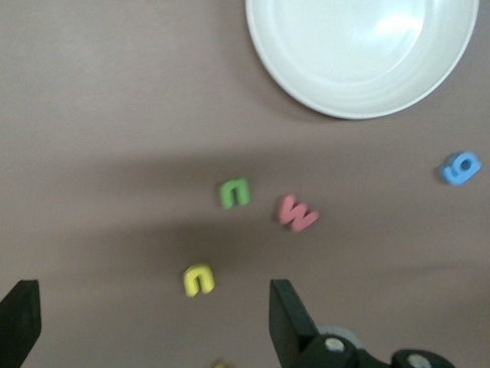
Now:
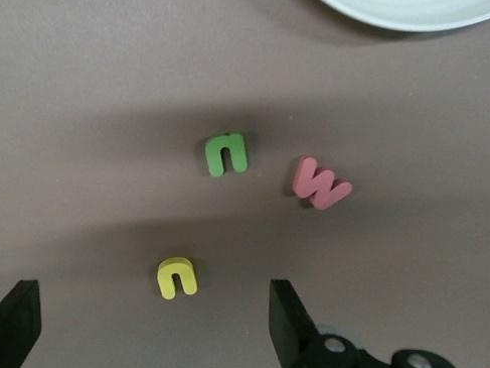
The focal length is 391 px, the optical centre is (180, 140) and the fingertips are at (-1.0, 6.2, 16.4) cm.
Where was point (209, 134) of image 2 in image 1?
[223, 179]
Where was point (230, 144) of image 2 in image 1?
[238, 186]
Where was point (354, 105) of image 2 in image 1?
[318, 161]
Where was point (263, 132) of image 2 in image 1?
[258, 178]
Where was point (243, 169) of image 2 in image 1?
[246, 203]
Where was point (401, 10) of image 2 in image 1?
[344, 103]
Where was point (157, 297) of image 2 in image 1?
[183, 296]
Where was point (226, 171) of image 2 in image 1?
[234, 204]
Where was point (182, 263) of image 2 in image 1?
[203, 268]
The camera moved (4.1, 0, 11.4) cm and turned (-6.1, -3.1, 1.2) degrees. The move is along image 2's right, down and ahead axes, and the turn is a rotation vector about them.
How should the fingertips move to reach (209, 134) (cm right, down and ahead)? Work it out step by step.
Match in image 1: (223, 179)
Lens distortion: small
Corrected for the turn = (223, 179) rotated by (6.1, 3.1, -1.2) degrees = (245, 136)
Parallax in x = 245 - 209 = 36 px
Pixels from centre = 245 - 180 = 65 px
Depth = (focal length * move right - pixels from centre * move ahead) / parallax = (391 * 4.1 - 65 * 11.4) / 36 = (1603.1 - 741) / 36 = 862.1 / 36 = 23.9 cm
Right of the camera = (x - centre x) * depth / focal length = (209 - 180) * 23.9 / 391 = 1.8 cm
Down from the camera = (y - centre y) * depth / focal length = (134 - 140) * 23.9 / 391 = -0.4 cm
Offset = (right, down, depth) - fingertips = (1.8, -0.4, 23.9) - (-1.0, 6.2, 16.4) = (2.8, -6.6, 7.5) cm
Is that point where the fingertips would close? no
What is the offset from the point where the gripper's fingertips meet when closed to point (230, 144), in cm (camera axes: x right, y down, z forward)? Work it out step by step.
Match in image 1: (238, 186)
Lens distortion: small
Corrected for the turn = (238, 186) rotated by (6.1, 3.1, -1.2) degrees = (260, 143)
Parallax in x = 260 - 230 = 30 px
Pixels from centre = 260 - 180 = 80 px
Depth = (focal length * move right - pixels from centre * move ahead) / parallax = (391 * 4.1 - 80 * 11.4) / 30 = (1603.1 - 912) / 30 = 691.1 / 30 = 23.0 cm
Right of the camera = (x - centre x) * depth / focal length = (230 - 180) * 23.0 / 391 = 2.9 cm
Down from the camera = (y - centre y) * depth / focal length = (144 - 140) * 23.0 / 391 = 0.2 cm
Offset = (right, down, depth) - fingertips = (2.9, 0.2, 23.0) - (-1.0, 6.2, 16.4) = (3.9, -6.0, 6.6) cm
Is that point where the fingertips would close? no
